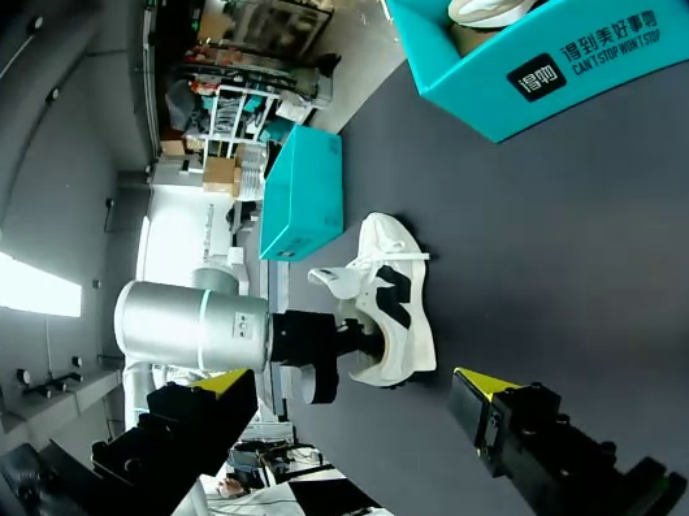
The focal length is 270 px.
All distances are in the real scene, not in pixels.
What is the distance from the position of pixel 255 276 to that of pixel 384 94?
1560mm

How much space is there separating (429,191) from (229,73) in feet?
10.88

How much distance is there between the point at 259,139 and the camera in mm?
3824

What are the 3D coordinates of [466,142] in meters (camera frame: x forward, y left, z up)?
(0.349, -0.177, 0.173)

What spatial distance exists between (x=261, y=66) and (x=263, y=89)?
309mm

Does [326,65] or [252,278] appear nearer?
[252,278]

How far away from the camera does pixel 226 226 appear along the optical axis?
177.27 inches

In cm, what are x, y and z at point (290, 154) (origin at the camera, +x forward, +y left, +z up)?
(80.3, 17.0, 32.7)

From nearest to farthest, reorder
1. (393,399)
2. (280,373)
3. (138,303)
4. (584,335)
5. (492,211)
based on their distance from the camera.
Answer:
(584,335) < (138,303) < (492,211) < (393,399) < (280,373)

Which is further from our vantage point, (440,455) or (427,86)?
(440,455)

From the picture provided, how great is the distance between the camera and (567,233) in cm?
21.7

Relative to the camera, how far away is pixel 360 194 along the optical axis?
2.007ft

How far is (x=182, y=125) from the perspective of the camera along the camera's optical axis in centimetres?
296.6

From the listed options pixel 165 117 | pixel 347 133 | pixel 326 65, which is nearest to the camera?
pixel 347 133

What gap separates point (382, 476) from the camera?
1.436 ft

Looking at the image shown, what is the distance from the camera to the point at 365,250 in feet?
1.45

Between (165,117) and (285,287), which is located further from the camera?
(165,117)

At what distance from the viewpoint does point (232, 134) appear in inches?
141.97

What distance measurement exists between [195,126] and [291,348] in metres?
4.11

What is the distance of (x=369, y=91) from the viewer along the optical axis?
216.9 cm

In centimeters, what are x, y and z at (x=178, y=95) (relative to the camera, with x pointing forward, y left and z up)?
(242.6, 201.3, 199.3)

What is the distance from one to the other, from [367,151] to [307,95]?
2928 mm

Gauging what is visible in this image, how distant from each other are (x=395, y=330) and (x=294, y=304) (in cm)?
66.7
